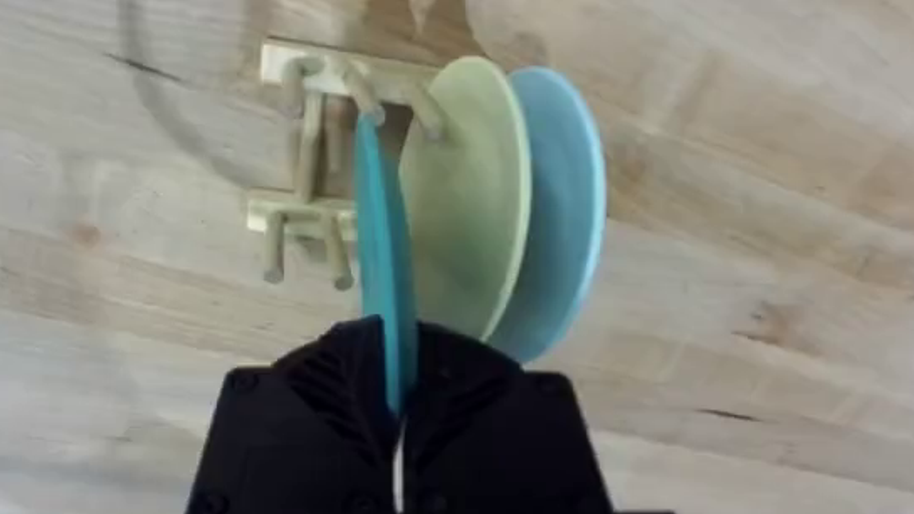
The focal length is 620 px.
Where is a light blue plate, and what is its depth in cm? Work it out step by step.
Pixel: (565, 232)
Edges: (541, 353), (562, 78)
Span in the image = √((562 - 541)² + (353 - 78)²) = 276 px
Actual span ≈ 9.6 cm
Depth = focal length × actual span / span in the image = 620 × 9.6 / 276 = 21.6 cm
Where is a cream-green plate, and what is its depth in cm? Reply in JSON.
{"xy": [464, 172], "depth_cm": 22.4}
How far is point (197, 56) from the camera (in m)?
0.26
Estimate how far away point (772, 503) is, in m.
0.47
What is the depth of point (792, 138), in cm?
31.4
